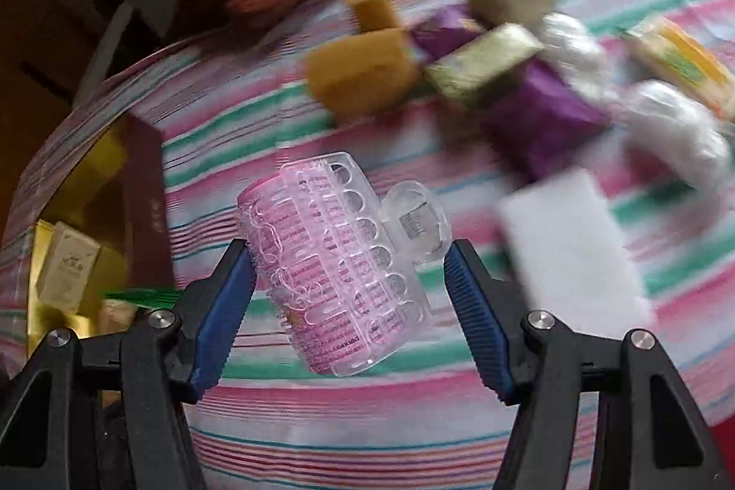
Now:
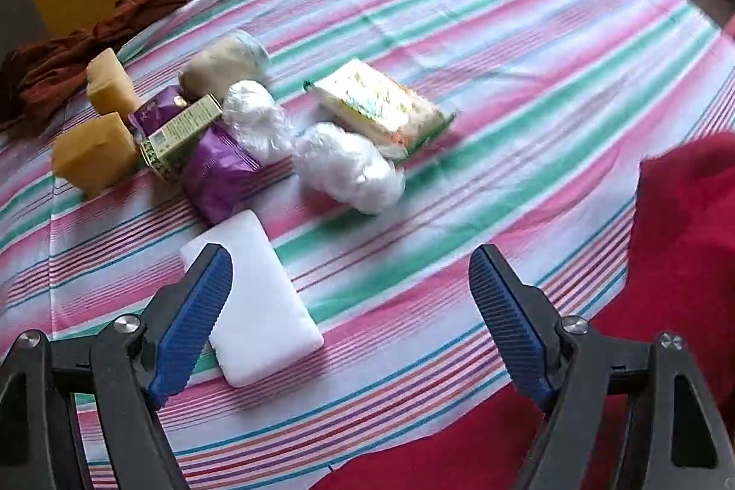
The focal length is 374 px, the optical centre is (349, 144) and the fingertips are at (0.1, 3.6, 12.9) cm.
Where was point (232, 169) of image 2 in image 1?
[571, 116]
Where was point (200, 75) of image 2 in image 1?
out of view
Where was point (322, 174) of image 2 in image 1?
[667, 139]
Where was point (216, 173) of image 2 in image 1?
[553, 119]
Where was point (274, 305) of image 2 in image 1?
[613, 280]
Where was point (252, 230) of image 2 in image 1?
[592, 192]
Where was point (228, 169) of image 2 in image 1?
[568, 117]
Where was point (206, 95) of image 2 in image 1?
[507, 23]
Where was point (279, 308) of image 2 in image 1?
[617, 284]
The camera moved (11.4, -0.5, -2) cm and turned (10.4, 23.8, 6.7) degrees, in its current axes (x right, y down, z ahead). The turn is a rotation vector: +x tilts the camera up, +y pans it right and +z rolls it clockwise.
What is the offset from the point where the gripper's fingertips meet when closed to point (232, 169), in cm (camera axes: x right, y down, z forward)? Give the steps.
Same point in image 1: (571, 116)
Lens distortion: too large to triangulate
Estimated depth ≈ 22.9 cm
Right of the camera ≈ -7.4 cm
Down from the camera ≈ 1.5 cm
From the fingertips = (right, down, depth) − fingertips = (-7.4, 1.5, 22.9) − (0.1, 3.6, 12.9) = (-7.5, -2.1, 10.0) cm
Is that point where the fingertips would close? no
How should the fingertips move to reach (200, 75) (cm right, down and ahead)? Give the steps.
Same point in image 1: out of view, so can't triangulate
Estimated depth ≈ 29.3 cm
Right of the camera ≈ -12.5 cm
Down from the camera ≈ -5.8 cm
From the fingertips = (right, down, depth) − fingertips = (-12.5, -5.8, 29.3) − (0.1, 3.6, 12.9) = (-12.6, -9.4, 16.4) cm
Is that point where the fingertips would close? no
